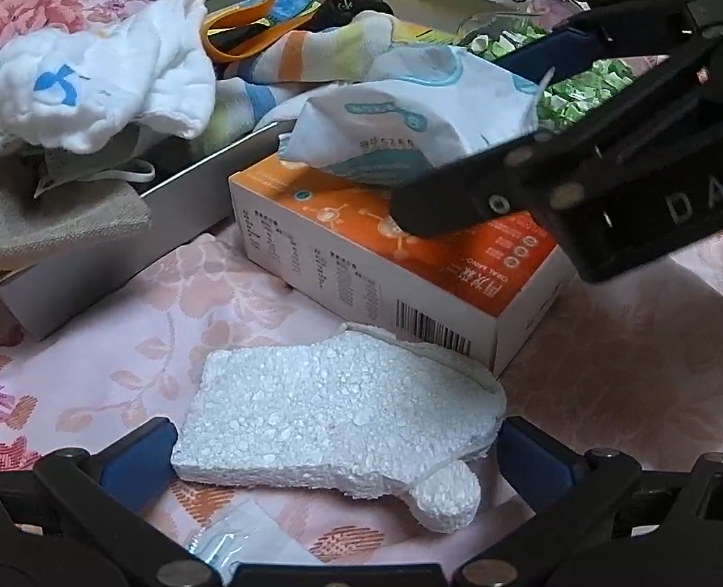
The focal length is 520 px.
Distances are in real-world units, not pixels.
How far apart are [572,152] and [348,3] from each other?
175 mm

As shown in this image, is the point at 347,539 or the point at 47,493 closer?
the point at 47,493

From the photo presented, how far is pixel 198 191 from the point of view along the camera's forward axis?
20.6 cm

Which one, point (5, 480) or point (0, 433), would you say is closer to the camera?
point (5, 480)

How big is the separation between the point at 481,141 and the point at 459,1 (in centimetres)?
25.6

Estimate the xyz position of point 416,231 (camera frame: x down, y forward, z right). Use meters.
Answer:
(-0.017, 0.139, 0.015)

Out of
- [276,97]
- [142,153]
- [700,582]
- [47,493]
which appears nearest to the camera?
[700,582]

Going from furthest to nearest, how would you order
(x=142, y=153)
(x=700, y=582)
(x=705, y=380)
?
(x=142, y=153)
(x=705, y=380)
(x=700, y=582)

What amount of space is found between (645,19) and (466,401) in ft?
0.446

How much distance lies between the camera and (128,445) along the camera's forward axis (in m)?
0.114

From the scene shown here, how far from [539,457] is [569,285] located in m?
0.102

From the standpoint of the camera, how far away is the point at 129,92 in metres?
0.158

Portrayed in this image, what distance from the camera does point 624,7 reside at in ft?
0.460

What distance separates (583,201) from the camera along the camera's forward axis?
0.083 metres

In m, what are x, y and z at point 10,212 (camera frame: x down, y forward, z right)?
(-0.032, 0.167, -0.135)

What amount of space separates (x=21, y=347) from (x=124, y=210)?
80mm

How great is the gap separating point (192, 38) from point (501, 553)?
0.225 metres

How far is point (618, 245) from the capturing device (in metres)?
0.085

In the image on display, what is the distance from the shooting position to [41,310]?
18.1 cm

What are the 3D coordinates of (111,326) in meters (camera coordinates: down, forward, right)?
(0.013, 0.187, -0.097)

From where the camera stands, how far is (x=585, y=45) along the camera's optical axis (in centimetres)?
15.6

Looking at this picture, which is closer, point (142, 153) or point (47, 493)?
point (47, 493)

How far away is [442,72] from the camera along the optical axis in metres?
0.157
